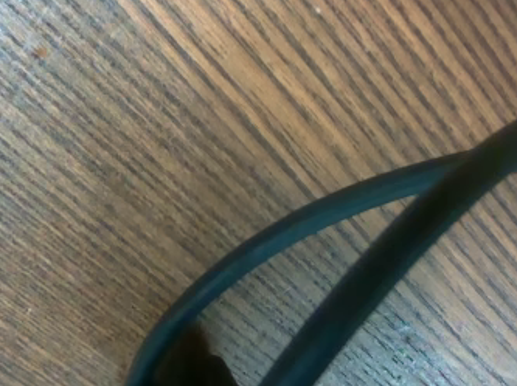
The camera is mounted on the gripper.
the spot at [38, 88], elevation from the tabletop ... 0 millimeters
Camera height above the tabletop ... 88 millimeters
